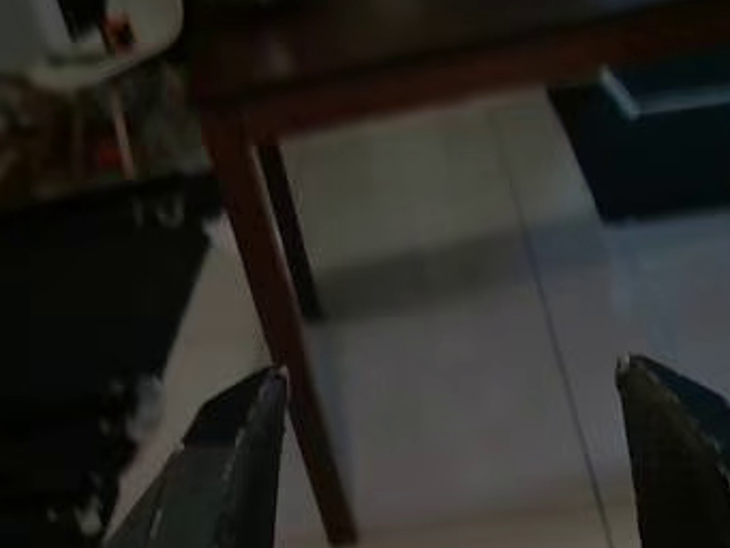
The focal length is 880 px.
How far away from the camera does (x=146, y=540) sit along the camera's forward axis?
0.256 feet

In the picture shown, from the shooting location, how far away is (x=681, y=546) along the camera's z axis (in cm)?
8.9

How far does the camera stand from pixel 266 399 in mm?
110

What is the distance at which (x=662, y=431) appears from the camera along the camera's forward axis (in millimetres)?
95

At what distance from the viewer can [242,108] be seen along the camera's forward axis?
0.83 m

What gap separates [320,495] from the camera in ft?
3.41

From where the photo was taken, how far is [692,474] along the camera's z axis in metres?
0.09

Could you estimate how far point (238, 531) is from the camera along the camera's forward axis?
80 millimetres

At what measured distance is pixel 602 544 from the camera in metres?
1.03
